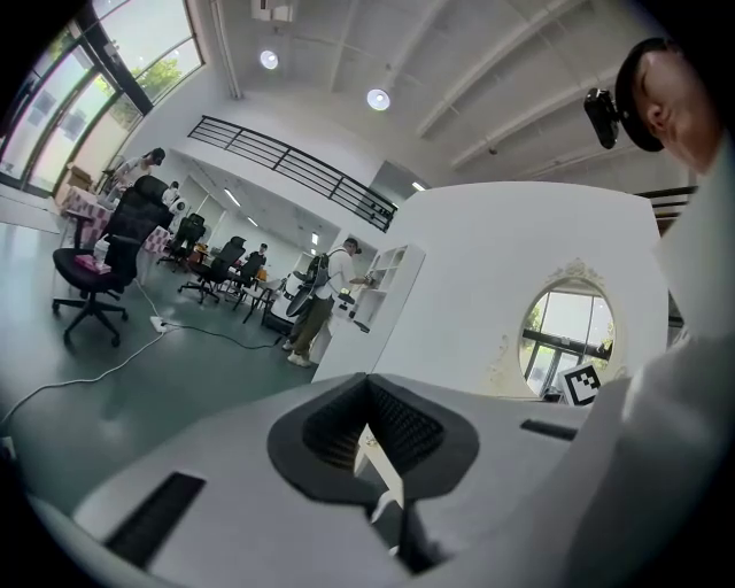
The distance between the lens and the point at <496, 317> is 0.89 metres.
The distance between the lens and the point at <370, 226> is 4.03 metres.
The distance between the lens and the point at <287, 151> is 3.29 metres.
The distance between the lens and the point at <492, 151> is 3.04 metres.
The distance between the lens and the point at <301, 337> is 1.97 metres.
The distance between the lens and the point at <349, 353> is 1.75 metres.
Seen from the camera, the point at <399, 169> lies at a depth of 4.72 metres.
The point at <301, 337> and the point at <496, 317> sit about 1.94 metres from each other.
